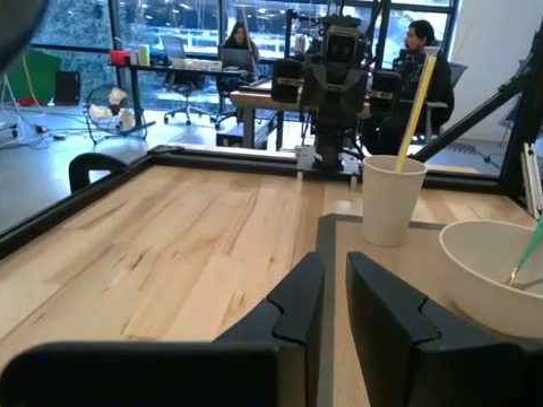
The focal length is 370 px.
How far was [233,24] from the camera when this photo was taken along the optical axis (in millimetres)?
4358

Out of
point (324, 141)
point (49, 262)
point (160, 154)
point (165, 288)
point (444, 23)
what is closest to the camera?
point (165, 288)

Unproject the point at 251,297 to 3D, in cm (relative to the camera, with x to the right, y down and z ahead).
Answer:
(-2.0, 10.1, 39.5)

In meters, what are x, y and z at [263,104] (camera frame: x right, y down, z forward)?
(-0.043, -0.553, 2.067)

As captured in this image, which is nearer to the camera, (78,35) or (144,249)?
(144,249)

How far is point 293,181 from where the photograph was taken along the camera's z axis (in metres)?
0.747

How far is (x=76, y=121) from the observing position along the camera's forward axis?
4957 millimetres

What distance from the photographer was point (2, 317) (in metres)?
0.365

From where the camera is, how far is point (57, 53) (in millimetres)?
4787

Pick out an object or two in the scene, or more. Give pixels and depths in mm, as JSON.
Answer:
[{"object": "white cup", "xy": [391, 204], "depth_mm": 475}, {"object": "green-handled utensil", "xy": [539, 226], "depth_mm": 382}]

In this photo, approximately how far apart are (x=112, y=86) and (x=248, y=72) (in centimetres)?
179.0

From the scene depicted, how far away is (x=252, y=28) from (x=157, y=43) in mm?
1173

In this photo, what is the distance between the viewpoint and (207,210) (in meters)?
0.605

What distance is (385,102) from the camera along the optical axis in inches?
22.39

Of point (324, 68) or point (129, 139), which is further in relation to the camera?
point (129, 139)

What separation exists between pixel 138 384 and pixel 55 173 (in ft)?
13.098

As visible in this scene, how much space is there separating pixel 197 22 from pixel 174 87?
82.5cm

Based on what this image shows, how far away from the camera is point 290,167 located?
77.9 cm
